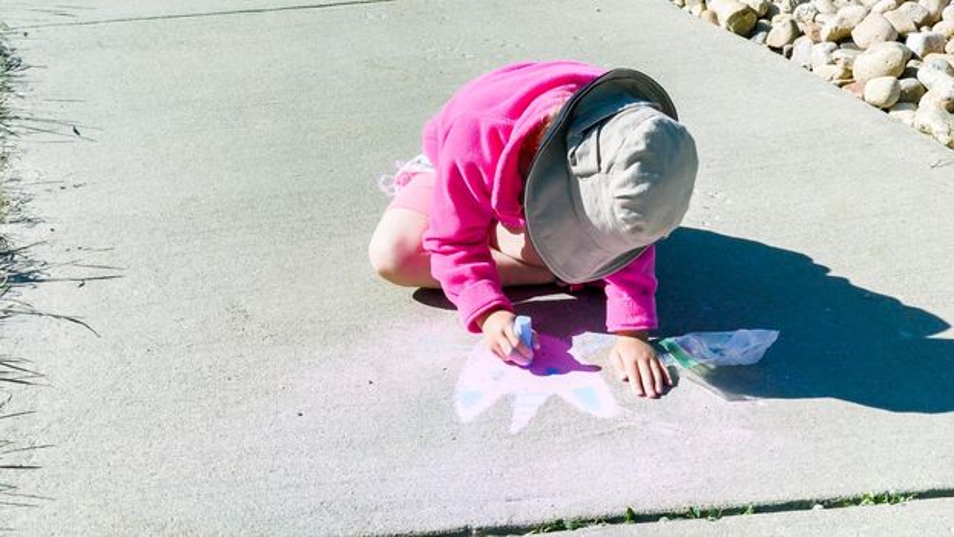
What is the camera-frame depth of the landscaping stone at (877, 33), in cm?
464.1
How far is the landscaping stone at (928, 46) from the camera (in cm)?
454.7
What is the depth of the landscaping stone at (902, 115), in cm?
422.7
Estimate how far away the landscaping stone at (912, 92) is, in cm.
429.3
